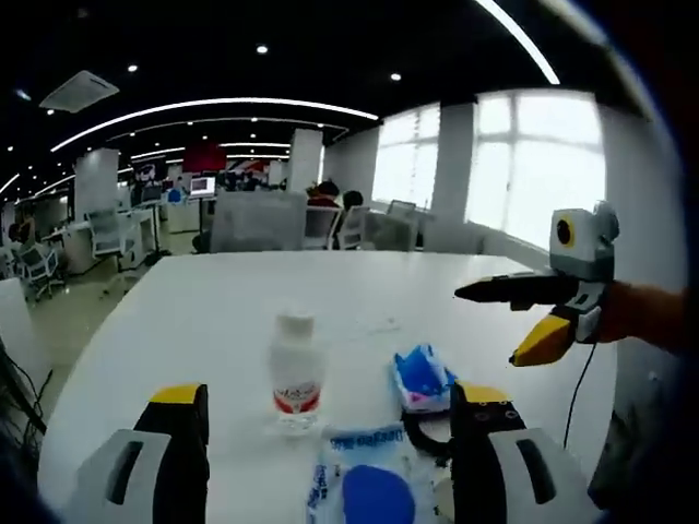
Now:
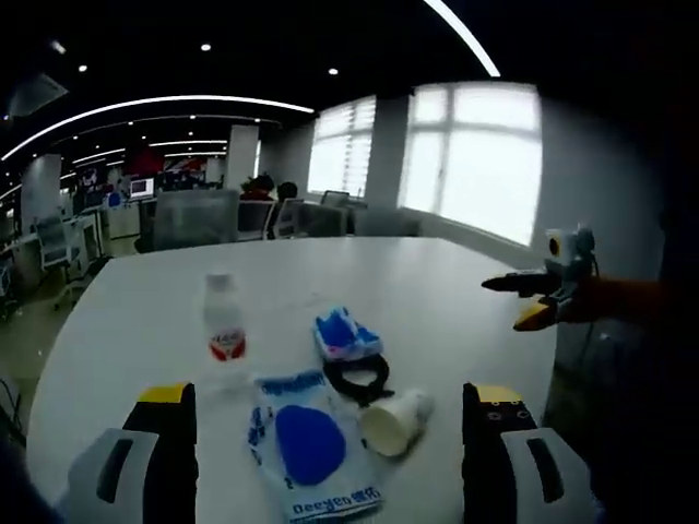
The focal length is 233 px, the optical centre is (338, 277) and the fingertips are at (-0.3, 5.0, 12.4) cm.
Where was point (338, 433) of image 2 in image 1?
[410, 500]
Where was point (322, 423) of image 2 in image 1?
[394, 487]
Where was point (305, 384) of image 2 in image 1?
[380, 439]
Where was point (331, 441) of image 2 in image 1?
[401, 509]
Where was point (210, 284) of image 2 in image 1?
[284, 325]
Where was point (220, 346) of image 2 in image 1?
[287, 400]
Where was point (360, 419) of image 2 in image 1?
[438, 486]
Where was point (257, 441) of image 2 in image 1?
[317, 504]
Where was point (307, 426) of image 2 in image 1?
[377, 490]
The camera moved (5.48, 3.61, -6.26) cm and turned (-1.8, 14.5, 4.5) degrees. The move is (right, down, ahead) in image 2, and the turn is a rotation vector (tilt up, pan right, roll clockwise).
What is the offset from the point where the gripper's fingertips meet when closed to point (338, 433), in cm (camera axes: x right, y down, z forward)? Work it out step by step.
Match in image 1: (410, 500)
Lens distortion: too large to triangulate
Depth by eye ≈ 23.7 cm
Right of the camera ≈ -0.1 cm
Down from the camera ≈ 19.0 cm
From the fingertips = (right, down, depth) − fingertips = (-0.1, 19.0, 23.7) − (-0.3, 5.0, 12.4) = (0.2, 14.0, 11.3) cm
Between the fingers? no
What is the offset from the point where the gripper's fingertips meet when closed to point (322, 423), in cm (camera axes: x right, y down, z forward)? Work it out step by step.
Match in image 1: (394, 487)
Lens distortion: too large to triangulate
Depth by eye ≈ 25.1 cm
Right of the camera ≈ -2.0 cm
Down from the camera ≈ 18.3 cm
From the fingertips = (right, down, depth) − fingertips = (-2.0, 18.3, 25.1) − (-0.3, 5.0, 12.4) = (-1.7, 13.3, 12.7) cm
Between the fingers? no
